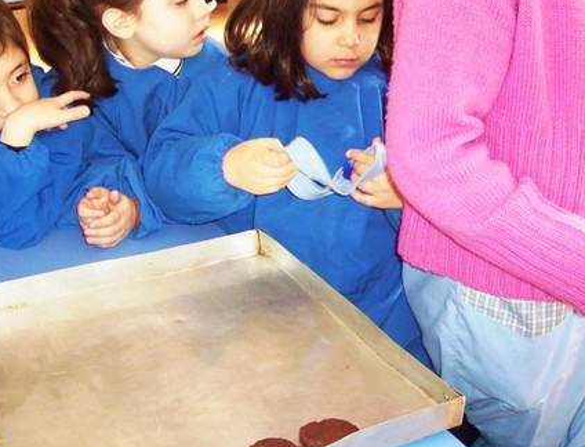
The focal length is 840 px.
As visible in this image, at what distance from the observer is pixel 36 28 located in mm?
1415

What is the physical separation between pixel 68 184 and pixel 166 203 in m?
0.19

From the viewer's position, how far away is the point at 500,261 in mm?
847

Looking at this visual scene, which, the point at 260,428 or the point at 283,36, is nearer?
the point at 260,428

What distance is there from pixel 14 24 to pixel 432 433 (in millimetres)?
941

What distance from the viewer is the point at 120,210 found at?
1.22m

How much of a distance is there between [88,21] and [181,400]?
2.52 feet

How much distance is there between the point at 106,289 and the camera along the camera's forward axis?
3.48 ft

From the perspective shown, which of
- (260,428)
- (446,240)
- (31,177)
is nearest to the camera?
(260,428)

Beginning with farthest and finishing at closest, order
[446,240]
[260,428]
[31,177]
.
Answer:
[31,177], [446,240], [260,428]

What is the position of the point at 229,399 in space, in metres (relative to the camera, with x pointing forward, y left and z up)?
(0.86, 0.06, -0.18)

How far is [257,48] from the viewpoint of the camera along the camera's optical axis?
1.28 meters

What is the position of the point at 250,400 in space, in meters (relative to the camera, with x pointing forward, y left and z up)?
(0.86, 0.04, -0.18)

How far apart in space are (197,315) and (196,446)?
0.24m

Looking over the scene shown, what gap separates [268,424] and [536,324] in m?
0.36

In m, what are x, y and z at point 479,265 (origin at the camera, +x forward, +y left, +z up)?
(0.97, -0.22, -0.05)

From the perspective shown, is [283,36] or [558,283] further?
[283,36]

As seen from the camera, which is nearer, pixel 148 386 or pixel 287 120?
pixel 148 386

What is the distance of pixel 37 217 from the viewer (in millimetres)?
1249

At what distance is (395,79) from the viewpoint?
0.82m

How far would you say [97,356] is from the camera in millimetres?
926

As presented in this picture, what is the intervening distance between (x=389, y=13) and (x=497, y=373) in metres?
0.56

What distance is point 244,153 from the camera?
1109mm
